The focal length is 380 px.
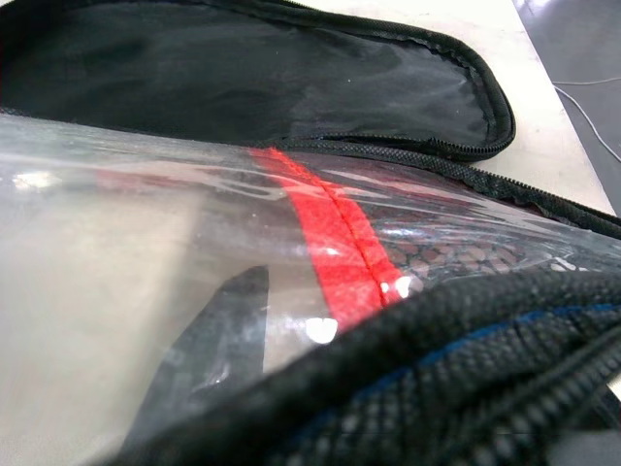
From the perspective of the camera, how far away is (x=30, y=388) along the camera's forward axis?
10.5cm

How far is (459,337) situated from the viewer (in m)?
0.079

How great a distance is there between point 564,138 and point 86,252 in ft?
0.790

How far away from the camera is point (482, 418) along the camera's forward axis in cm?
6.9

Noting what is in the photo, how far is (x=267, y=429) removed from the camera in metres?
0.060

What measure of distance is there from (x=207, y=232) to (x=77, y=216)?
0.044m

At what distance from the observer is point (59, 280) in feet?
0.383

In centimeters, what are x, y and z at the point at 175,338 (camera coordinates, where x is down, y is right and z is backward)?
(3.1, -4.1, -11.5)

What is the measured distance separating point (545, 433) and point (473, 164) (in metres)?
0.158

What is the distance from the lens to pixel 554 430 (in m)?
0.067

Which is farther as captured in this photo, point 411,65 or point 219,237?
point 411,65

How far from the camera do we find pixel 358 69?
0.741 feet

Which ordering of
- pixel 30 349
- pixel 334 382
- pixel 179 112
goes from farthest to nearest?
pixel 179 112, pixel 30 349, pixel 334 382

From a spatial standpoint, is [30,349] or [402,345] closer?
[402,345]

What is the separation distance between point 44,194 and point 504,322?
0.141m

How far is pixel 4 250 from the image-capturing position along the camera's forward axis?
0.378 feet

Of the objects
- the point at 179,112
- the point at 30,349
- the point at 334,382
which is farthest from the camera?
the point at 179,112

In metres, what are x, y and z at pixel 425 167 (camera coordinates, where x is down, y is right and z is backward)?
(-0.028, 0.048, -0.158)

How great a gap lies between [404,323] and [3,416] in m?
0.107

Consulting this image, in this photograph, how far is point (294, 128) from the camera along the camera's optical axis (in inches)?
7.37

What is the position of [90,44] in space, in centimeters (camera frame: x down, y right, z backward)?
(-10.9, -12.5, -21.5)

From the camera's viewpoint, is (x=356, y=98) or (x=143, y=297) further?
(x=356, y=98)

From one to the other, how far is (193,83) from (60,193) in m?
0.106
